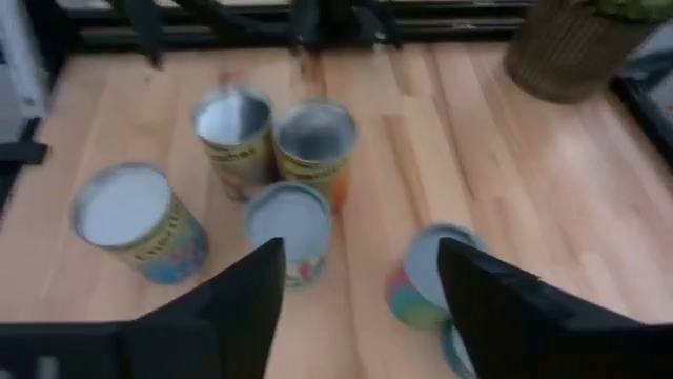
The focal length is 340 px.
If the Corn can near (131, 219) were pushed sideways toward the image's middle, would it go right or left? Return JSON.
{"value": "right"}

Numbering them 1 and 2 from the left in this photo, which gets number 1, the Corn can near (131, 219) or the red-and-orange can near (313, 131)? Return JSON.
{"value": "the Corn can"}

